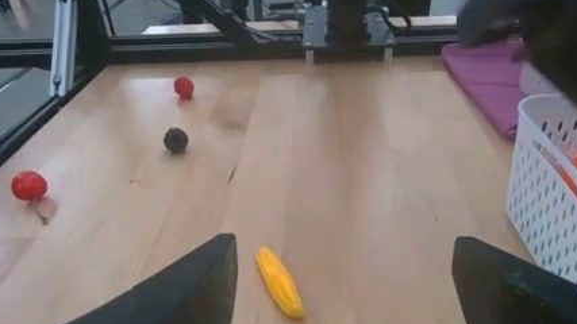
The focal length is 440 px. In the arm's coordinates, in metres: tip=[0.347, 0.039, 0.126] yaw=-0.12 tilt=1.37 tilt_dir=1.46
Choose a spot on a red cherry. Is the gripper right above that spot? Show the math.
Red cherry: pixel (27, 182)
Where the gripper would land: below the picture
Offset right in the picture ≈ -0.246 m
Offset up in the picture ≈ 0.229 m
Picture right, in the arm's axes = (cos(yaw), sin(yaw)) = (cos(-0.12), sin(-0.12)) = (0.993, -0.120)
Picture up, in the arm's axes = (-sin(yaw), cos(yaw)) = (0.120, 0.993)
Move = offset right × picture right + offset up × picture up = -0.246 × (0.993, -0.120) + 0.229 × (0.120, 0.993) = (-0.217, 0.257) m
New position = tip + move = (0.347, 0.039) + (-0.217, 0.257) = (0.130, 0.296) m
Length of the move = √((-0.217)² + 0.257²) = 0.336 m
Lined up (within 0.02 m)? 0.336 ≥ 0.02, so no
